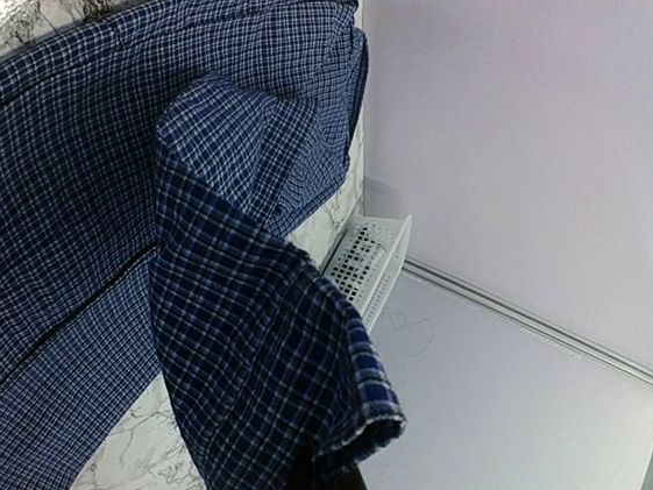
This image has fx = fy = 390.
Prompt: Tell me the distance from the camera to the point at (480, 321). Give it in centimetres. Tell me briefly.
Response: Roughly 89.0 cm from the viewpoint.

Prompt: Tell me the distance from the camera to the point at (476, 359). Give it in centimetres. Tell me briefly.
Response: Roughly 84.5 cm from the viewpoint.

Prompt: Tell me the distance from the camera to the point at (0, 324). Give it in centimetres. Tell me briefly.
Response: Roughly 15.8 cm from the viewpoint.

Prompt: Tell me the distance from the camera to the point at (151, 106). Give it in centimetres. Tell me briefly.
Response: Roughly 20.9 cm from the viewpoint.

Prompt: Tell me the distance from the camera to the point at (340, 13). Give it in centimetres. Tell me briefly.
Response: Roughly 31.9 cm from the viewpoint.

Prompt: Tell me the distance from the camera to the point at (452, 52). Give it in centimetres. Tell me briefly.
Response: Roughly 44.8 cm from the viewpoint.

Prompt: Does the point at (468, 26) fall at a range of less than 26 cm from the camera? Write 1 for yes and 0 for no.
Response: 0

